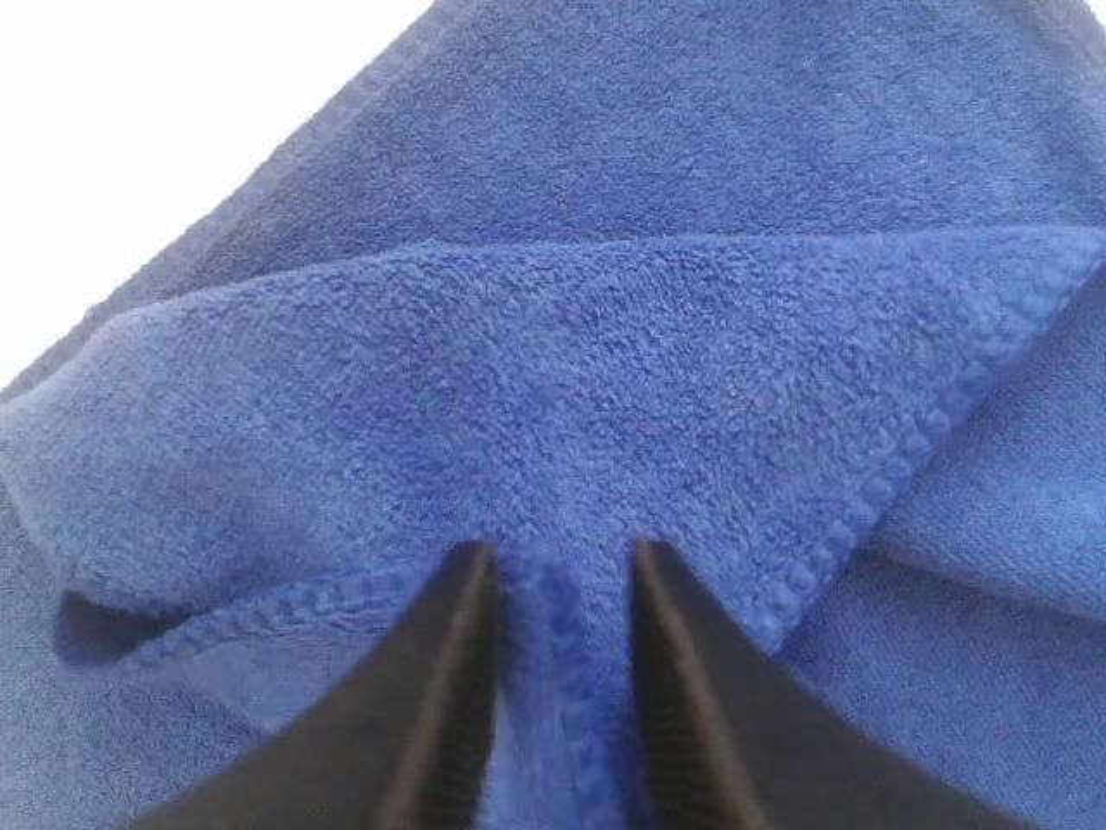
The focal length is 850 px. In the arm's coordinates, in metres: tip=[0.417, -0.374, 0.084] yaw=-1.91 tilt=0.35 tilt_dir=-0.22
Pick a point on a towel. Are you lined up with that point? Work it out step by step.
Towel: pixel (605, 348)
Going straight down, the gripper lands at: (563, 589)
Gap right in the picture ~ 0.006 m
Gap up in the picture ~ 0.036 m
Picture right, in the arm's axes = (cos(yaw), sin(yaw)) = (cos(-1.91), sin(-1.91)) = (-0.333, -0.943)
Picture up, in the arm's axes = (-sin(yaw), cos(yaw)) = (0.943, -0.333)
Move = gap right * picture right + gap up * picture up = 0.006 * (-0.333, -0.943) + 0.036 * (0.943, -0.333) = (0.032, -0.018) m
Target = tip + move = (0.417, -0.374) + (0.032, -0.018) = (0.449, -0.392) m
Length of the move = sqrt(0.032**2 + (-0.018)**2) = 0.037 m
Lined up (within 0.02 m)? 0.037 >= 0.02, so no
